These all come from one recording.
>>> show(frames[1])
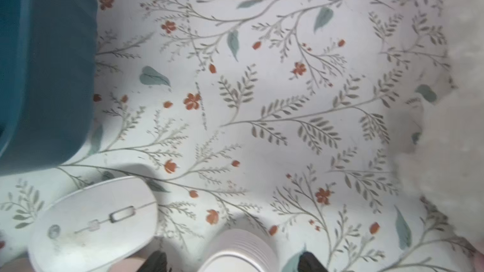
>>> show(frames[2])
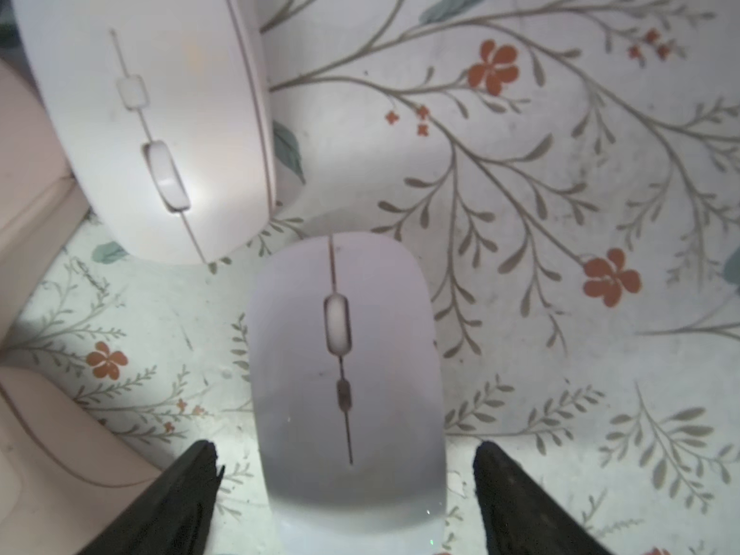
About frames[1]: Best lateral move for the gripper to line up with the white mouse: left.
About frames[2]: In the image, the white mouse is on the left.
